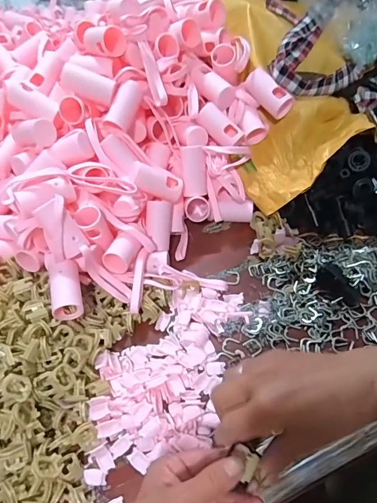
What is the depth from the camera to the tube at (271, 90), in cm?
47.3
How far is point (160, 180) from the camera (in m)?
0.447
